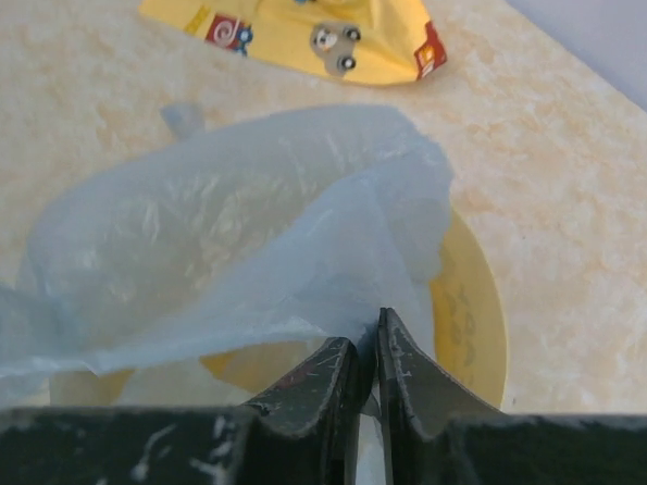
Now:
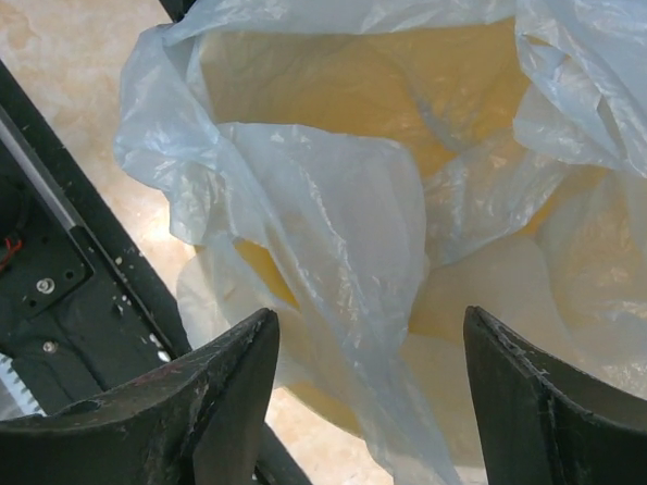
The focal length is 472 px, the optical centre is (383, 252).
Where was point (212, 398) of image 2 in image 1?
on the gripper
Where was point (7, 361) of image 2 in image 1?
out of view
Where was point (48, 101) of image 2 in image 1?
out of view
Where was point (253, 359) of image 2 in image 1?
on the gripper
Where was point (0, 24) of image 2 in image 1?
out of view
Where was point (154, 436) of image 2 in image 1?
on the gripper
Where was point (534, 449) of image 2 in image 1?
on the gripper
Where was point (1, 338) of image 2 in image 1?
out of view
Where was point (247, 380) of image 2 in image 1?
on the gripper
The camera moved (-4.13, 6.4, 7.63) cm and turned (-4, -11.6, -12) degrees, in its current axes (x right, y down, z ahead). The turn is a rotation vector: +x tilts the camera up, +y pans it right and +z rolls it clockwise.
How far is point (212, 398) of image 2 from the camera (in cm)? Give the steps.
In image 1: it moves with the camera, so can't triangulate
Estimated depth ≈ 9.1 cm
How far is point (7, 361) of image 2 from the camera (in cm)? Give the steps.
In image 1: out of view, so can't triangulate
Estimated depth ≈ 40.9 cm
